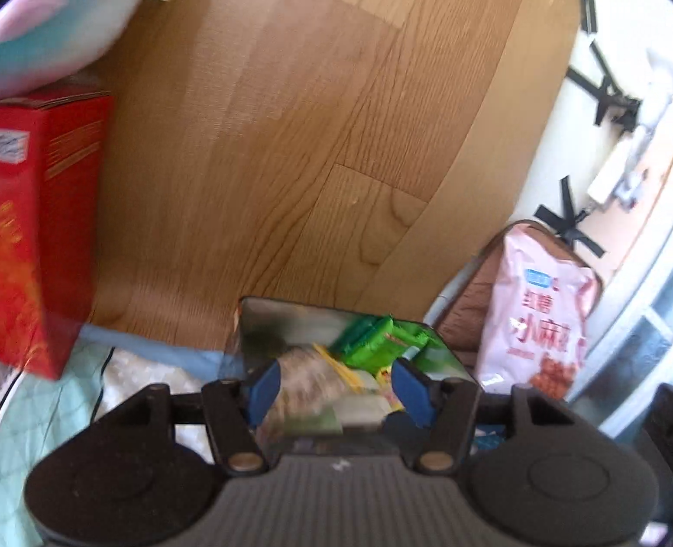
Which is at less depth: the big pink snack bag seen at [536, 312] or the spot at pixel [372, 144]? Answer: spot at pixel [372, 144]
Which is at less depth: the shiny metal tin seen at [289, 315] or the spot at pixel [388, 91]? Answer: spot at pixel [388, 91]
Which is at less depth: the spot at pixel [454, 263] or the spot at pixel [205, 274]? Answer: spot at pixel [205, 274]
Which is at less depth: the wooden board seen at [311, 144] or the spot at pixel [389, 240]? Answer: wooden board seen at [311, 144]
